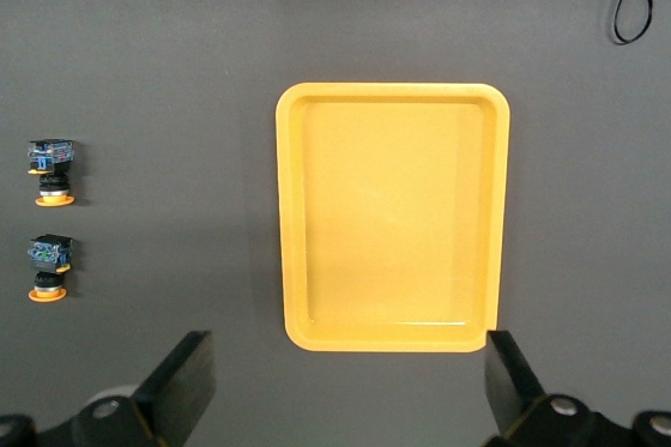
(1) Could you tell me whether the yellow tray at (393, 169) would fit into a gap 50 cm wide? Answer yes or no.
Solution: Yes.
